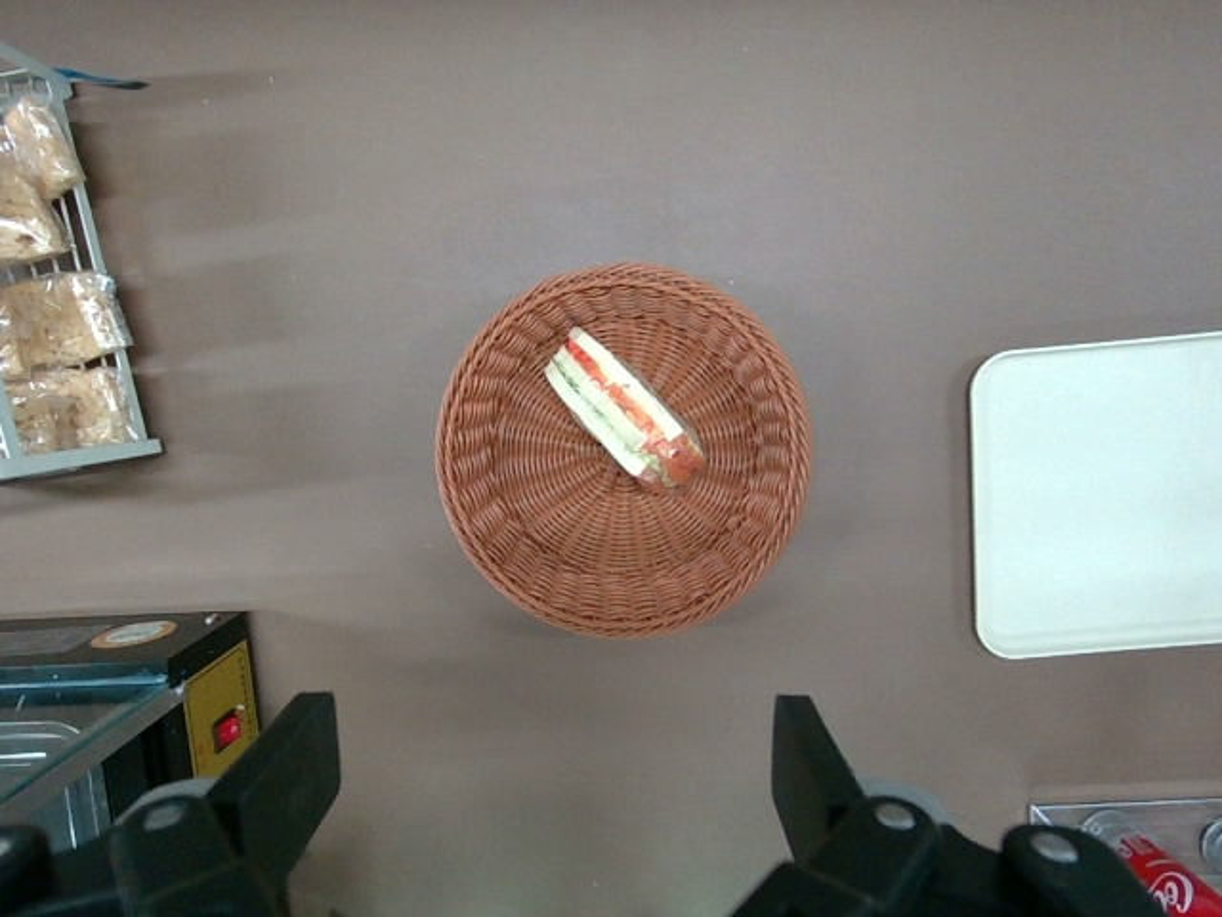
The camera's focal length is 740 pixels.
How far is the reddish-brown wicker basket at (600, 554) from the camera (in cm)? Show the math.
Real size ≈ 29.1 cm
Opposite edges: (492, 582), (755, 318)
Size in pixels = √((755 - 492)² + (582 - 318)²) = 373 px
Distance from the camera = focal length · real size / size in pixels = 740 · 29.1 / 373 = 57.7 cm
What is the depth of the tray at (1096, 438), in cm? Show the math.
Real size ≈ 26.5 cm
Opposite edges: (1095, 343), (1103, 651)
Size in pixels = √((1103 - 1095)² + (651 - 343)²) = 308 px
Distance from the camera = focal length · real size / size in pixels = 740 · 26.5 / 308 = 63.7 cm
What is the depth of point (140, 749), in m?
0.532
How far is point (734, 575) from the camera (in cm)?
59.6
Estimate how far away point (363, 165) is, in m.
0.608
